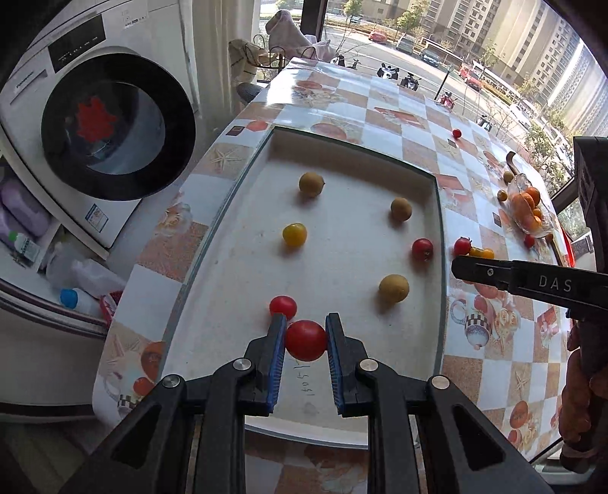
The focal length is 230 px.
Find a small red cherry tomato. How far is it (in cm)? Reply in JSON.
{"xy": [281, 304], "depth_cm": 17.8}
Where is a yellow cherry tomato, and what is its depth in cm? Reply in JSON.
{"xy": [294, 234], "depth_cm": 20.5}
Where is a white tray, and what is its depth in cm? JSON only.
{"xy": [243, 266], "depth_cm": 20.7}
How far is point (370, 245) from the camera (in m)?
0.23
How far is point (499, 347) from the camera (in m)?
0.20
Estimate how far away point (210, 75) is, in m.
0.75
